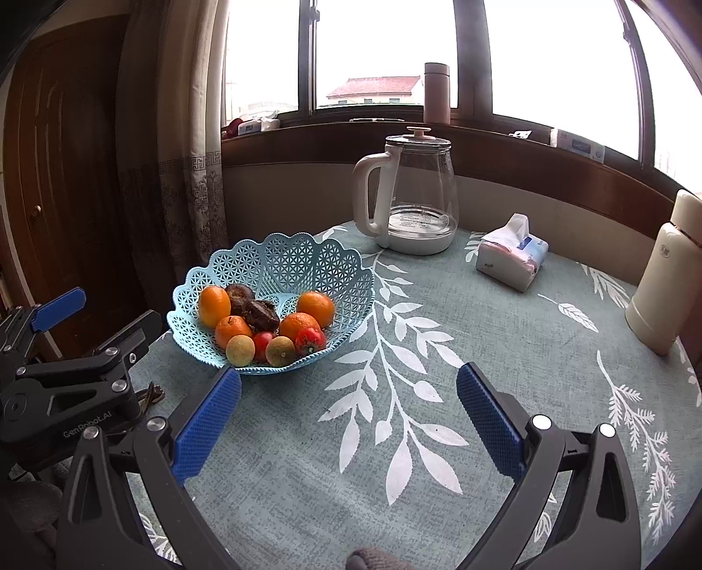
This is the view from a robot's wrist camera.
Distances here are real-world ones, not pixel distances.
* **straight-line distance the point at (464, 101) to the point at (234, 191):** 84 cm
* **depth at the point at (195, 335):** 24 cm
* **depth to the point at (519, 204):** 49 cm
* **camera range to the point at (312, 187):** 74 cm
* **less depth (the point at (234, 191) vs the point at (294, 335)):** the point at (294, 335)
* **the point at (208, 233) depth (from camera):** 87 cm
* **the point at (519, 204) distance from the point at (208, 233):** 97 cm
